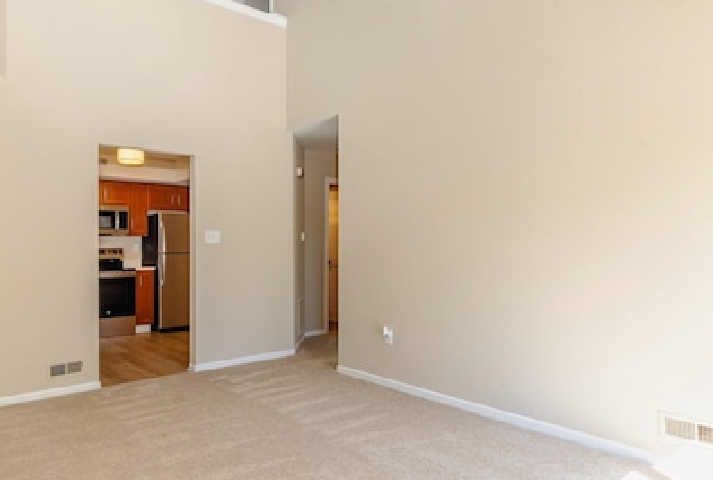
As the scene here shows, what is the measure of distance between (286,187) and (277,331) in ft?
5.12

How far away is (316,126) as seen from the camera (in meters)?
4.88

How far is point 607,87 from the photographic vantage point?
2913 mm

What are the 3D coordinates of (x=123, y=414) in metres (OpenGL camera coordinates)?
(-1.69, -1.26, -3.15)

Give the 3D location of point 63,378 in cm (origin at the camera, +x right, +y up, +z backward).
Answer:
(-238, -113, -351)

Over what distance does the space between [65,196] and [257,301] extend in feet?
6.73

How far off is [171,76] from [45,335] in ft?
8.29

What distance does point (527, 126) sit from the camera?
10.7 feet

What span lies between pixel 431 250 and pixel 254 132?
7.59 ft

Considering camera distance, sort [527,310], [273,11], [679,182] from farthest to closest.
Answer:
1. [273,11]
2. [527,310]
3. [679,182]

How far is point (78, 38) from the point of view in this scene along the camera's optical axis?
3673 mm

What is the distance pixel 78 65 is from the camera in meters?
3.66

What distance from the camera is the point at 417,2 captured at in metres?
3.87

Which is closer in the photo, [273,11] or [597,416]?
[597,416]

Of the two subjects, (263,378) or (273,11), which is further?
(273,11)

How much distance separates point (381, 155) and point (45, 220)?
111 inches

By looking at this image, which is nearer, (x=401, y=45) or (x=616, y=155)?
(x=616, y=155)

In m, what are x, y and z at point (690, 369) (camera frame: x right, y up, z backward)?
(1.72, -0.68, -2.59)

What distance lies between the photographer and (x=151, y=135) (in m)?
4.08

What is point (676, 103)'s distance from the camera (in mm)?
2678

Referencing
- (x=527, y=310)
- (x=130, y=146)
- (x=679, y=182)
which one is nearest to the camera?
(x=679, y=182)

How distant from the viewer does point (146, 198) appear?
661cm

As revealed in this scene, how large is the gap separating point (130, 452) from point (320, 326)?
398 cm
